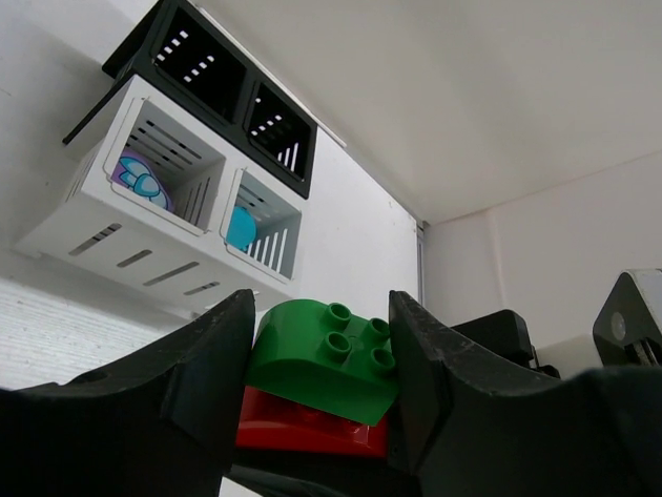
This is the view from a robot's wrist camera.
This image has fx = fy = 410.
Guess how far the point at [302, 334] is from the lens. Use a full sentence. Seen from the camera, the point at [302, 334] lies at a depth of 5.1 in.
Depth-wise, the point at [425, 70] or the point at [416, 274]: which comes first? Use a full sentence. The nearer to the camera, of the point at [425, 70] and the point at [416, 274], is the point at [425, 70].
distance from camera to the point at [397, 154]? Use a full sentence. In this image, the depth of the point at [397, 154] is roughly 32.0 in.
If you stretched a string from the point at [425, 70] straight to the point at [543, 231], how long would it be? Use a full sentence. The straight-line distance between the point at [425, 70] and the point at [543, 231] is 16.3 in.
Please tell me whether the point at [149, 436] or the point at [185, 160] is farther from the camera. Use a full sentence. For the point at [149, 436] versus the point at [185, 160], the deeper object is the point at [185, 160].
